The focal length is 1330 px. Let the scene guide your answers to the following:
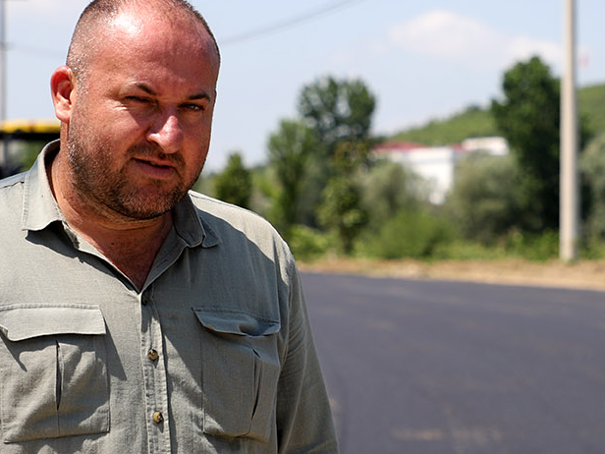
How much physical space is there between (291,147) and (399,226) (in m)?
13.1

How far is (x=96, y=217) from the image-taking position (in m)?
2.45

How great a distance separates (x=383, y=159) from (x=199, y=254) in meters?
58.9

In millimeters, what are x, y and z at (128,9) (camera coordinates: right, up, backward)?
(-307, 388, -2431)

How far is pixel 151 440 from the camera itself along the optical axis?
2365mm

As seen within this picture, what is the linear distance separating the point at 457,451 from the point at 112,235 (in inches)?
237

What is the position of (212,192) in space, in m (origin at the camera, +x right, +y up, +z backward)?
(-2.96, 1.17, -45.27)

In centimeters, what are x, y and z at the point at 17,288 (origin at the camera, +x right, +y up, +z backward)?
(-48, -10, -236)

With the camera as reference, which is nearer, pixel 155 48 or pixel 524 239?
pixel 155 48

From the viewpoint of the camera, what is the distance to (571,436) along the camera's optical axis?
28.3 feet

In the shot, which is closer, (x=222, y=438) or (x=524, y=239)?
(x=222, y=438)

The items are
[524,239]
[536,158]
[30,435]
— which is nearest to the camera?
[30,435]

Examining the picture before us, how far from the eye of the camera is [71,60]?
248 cm

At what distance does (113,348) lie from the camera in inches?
93.5

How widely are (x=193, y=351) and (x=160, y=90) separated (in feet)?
1.53

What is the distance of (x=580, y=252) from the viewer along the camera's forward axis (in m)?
32.9

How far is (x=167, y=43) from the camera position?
2.40 meters

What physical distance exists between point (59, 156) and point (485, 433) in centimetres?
660

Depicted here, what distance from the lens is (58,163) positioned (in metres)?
2.54

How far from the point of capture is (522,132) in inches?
2001

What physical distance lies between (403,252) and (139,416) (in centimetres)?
3623

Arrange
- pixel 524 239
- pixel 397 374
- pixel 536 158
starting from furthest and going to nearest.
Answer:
1. pixel 536 158
2. pixel 524 239
3. pixel 397 374

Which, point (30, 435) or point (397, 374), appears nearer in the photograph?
point (30, 435)
